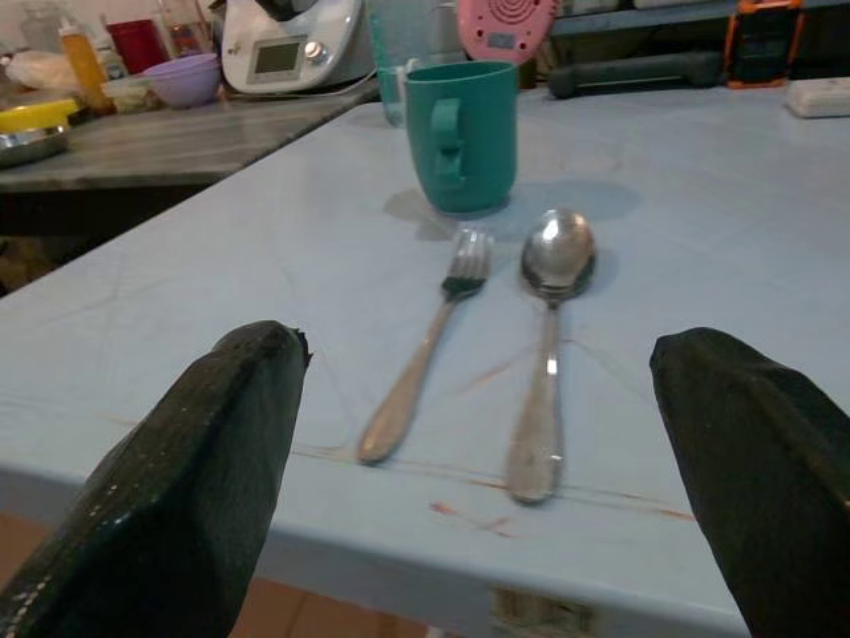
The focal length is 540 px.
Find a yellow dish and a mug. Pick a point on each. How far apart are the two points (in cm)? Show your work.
Yellow dish: pixel (48, 113), depth ~ 89.8 cm
Mug: pixel (461, 105), depth ~ 32.5 cm
Difference in the image plane ~ 68.8 cm
Depth difference = 89.8 - 32.5 = 57.3 cm
Distance = sqrt(difference in the image plane**2 + depth difference**2) = sqrt(68.8**2 + 57.3**2) = 89.5 cm
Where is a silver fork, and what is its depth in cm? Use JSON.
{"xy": [468, 275], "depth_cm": 30.0}
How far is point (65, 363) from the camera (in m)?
0.282
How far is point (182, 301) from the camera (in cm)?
32.8
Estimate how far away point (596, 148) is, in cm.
48.7
